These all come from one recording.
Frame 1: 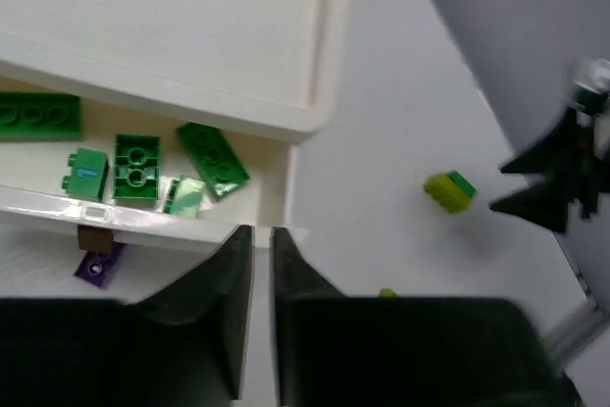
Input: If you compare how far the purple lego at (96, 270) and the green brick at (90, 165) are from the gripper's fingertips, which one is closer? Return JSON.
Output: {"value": "green brick"}
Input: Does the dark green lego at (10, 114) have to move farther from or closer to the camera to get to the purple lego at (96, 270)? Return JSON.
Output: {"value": "farther"}
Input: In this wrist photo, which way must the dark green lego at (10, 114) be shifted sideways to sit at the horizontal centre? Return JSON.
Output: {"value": "right"}
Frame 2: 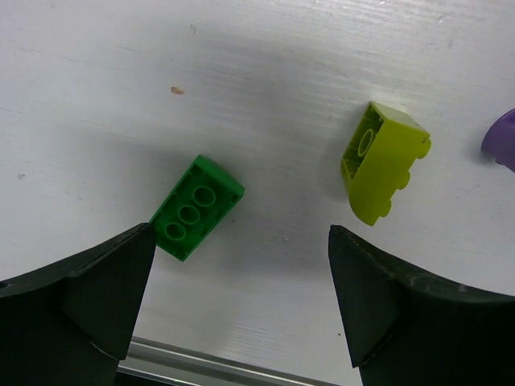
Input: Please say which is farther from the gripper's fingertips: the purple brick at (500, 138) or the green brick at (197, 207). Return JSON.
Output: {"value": "purple brick"}
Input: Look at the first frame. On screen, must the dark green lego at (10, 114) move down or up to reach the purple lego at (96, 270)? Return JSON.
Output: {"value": "down"}
